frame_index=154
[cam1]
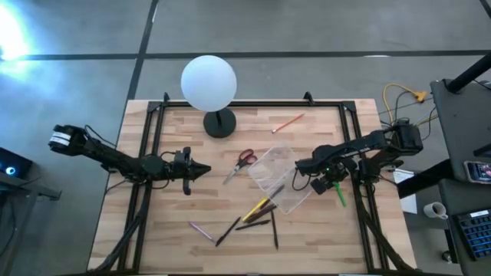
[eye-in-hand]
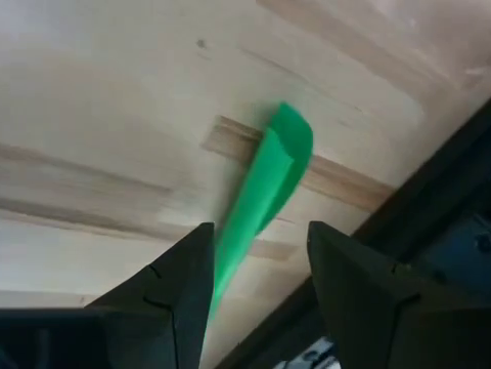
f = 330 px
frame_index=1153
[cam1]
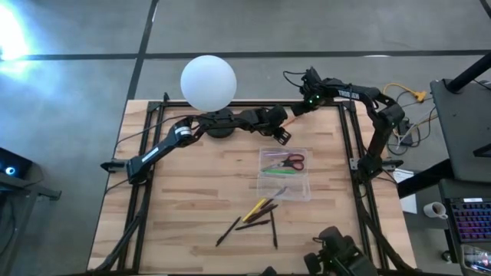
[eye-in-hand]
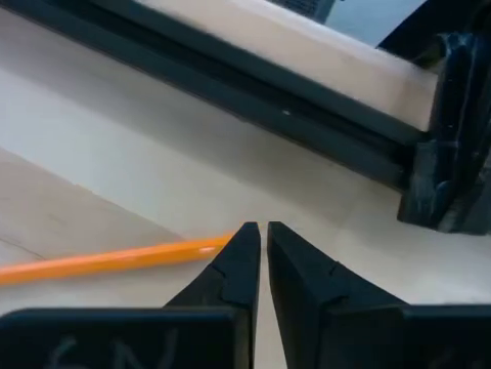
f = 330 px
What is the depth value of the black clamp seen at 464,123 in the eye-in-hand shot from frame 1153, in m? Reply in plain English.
Its depth is about 0.100 m.

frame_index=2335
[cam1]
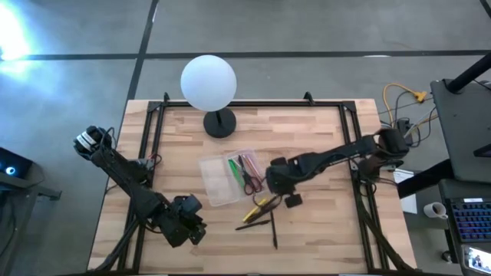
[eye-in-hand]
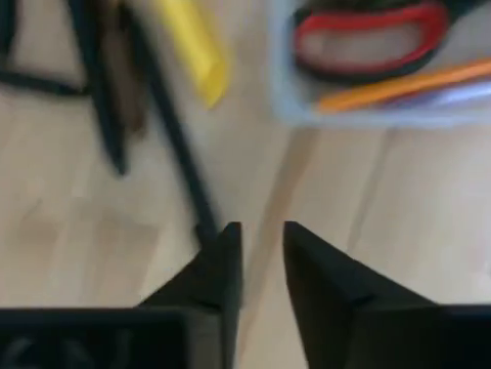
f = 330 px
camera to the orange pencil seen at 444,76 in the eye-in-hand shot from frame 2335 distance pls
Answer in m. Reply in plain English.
Somewhere near 0.155 m.

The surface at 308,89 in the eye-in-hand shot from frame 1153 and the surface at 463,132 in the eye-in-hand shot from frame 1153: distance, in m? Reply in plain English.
roughly 0.049 m

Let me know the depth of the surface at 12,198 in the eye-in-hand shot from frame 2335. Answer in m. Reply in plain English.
Around 0.146 m.

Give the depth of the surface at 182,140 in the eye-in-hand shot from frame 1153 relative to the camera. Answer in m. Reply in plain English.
I'd estimate 0.134 m.

